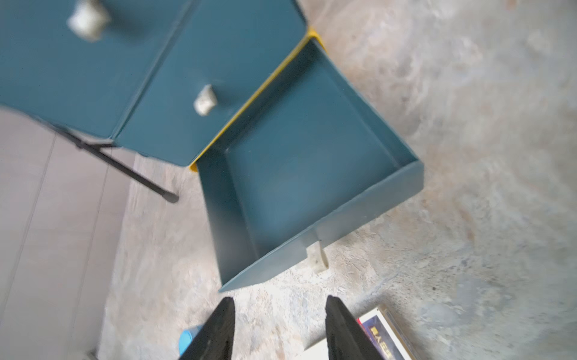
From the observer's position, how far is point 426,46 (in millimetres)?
182

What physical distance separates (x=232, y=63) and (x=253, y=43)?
2.1 centimetres

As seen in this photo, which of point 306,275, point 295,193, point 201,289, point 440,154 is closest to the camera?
point 440,154

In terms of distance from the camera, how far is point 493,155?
0.142 m

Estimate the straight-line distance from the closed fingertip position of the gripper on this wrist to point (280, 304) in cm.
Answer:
14.1

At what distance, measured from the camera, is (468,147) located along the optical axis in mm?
151

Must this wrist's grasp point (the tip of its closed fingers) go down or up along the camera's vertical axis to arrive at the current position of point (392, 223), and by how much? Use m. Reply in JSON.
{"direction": "up", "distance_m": 0.024}

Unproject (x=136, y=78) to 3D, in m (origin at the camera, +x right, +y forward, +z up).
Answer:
(-0.107, 0.150, 0.077)

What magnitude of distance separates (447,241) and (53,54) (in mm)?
287

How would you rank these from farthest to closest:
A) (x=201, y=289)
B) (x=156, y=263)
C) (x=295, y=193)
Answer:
(x=156, y=263)
(x=201, y=289)
(x=295, y=193)

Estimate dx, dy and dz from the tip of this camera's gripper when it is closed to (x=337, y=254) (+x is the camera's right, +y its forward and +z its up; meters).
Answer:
(0.054, 0.098, -0.008)

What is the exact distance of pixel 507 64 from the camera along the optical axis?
0.147m

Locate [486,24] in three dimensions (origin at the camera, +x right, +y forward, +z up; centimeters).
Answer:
(16.2, 15.9, 12.1)

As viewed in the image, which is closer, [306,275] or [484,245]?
[484,245]

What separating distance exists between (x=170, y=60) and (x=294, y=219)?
0.173 metres

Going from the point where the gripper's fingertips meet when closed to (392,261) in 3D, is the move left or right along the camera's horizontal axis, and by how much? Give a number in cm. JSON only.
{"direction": "right", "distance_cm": 9.1}

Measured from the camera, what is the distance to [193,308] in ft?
1.016

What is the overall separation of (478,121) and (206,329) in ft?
0.695

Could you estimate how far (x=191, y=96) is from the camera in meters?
0.173

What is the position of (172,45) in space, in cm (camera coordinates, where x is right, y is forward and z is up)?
(-7.5, 14.1, 9.4)

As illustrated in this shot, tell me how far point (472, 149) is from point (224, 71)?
0.198m

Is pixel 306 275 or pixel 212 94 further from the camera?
pixel 306 275

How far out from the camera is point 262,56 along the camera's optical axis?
0.165 m

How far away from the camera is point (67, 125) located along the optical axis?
0.524ft

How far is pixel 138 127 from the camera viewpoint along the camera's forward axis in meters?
0.181

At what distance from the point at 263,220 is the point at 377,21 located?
241mm
